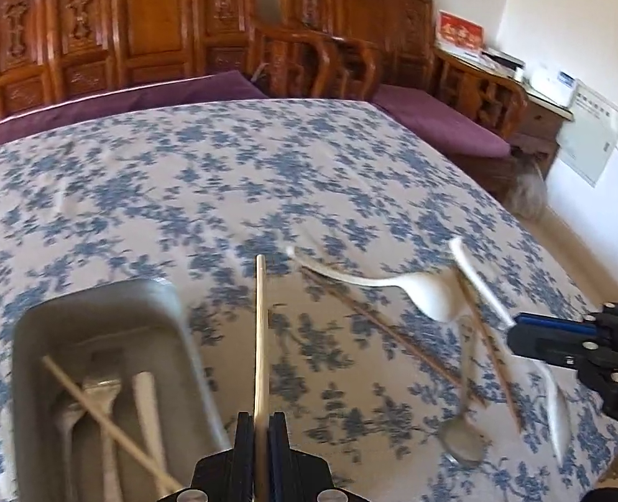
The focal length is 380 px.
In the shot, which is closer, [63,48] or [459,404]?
[459,404]

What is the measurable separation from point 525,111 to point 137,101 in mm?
1281

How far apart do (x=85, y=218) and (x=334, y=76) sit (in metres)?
0.677

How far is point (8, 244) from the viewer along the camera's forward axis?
324 millimetres

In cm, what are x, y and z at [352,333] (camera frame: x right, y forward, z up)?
(3.7, 31.5, -6.8)

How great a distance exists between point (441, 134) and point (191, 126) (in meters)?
0.769

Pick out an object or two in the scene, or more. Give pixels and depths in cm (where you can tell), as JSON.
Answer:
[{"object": "pale chopstick", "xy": [260, 342]}, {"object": "metal spoon", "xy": [464, 435], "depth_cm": 25.7}]

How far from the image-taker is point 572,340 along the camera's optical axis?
0.158 m

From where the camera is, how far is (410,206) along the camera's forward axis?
49.7 centimetres

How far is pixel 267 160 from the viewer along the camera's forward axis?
524 millimetres

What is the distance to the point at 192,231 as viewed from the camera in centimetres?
38.0

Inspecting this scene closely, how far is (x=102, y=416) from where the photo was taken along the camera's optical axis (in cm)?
20.2

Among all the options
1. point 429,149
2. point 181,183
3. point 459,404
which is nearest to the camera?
point 459,404

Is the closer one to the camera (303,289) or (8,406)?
(8,406)

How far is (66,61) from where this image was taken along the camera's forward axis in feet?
3.165

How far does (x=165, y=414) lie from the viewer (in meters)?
0.228

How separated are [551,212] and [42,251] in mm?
2046

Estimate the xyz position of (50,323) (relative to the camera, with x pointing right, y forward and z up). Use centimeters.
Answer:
(-18.5, 22.6, -4.5)
